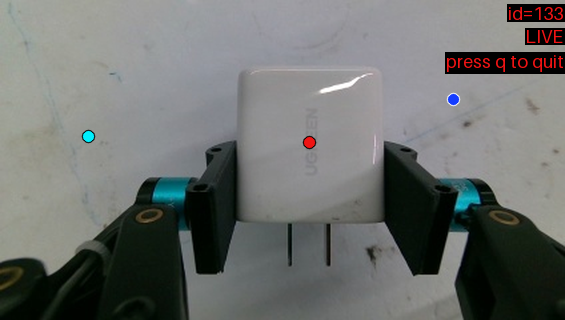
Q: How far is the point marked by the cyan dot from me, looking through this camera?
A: 14.3 cm
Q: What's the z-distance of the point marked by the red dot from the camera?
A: 7.9 cm
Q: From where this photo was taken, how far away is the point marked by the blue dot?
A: 13.9 cm
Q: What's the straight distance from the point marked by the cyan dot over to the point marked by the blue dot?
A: 18.0 cm
